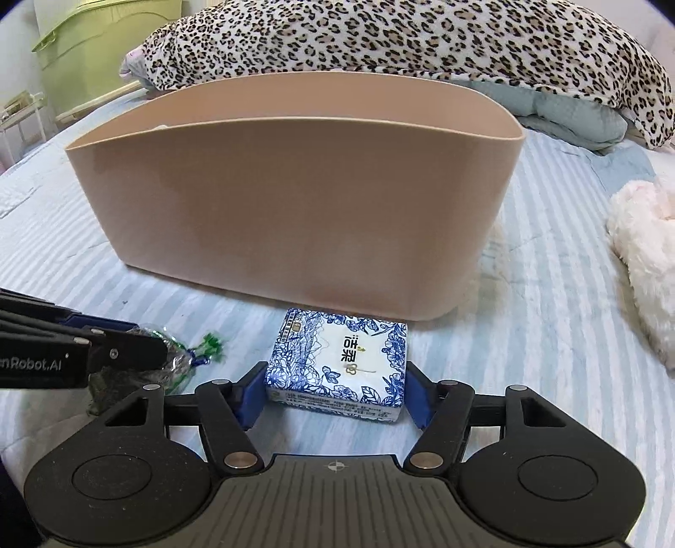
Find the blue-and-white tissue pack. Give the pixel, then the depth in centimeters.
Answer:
[338, 363], 12.5 centimeters

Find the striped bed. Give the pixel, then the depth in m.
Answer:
(527, 321), 0.182 m

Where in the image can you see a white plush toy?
(641, 270)

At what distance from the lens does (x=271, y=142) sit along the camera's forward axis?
0.106 metres

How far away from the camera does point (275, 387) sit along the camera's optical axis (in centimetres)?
12.1

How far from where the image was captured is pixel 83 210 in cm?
29.0

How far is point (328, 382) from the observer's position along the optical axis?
120mm

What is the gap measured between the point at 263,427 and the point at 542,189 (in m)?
0.380

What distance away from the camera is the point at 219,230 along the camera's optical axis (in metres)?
0.149

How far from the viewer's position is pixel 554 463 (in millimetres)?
48

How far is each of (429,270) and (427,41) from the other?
0.582 m

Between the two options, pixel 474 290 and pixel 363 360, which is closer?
pixel 363 360

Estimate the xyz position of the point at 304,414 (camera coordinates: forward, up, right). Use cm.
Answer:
(14.8, -5.8, -1.5)

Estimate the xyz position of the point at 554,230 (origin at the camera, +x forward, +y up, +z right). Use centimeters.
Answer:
(24.8, 6.4, 21.2)

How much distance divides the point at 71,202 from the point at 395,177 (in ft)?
1.454

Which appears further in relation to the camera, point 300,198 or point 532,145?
point 532,145

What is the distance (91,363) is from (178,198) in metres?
0.089

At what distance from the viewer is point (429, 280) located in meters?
0.147

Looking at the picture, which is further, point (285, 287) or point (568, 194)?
point (568, 194)

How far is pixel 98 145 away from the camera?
0.397 feet
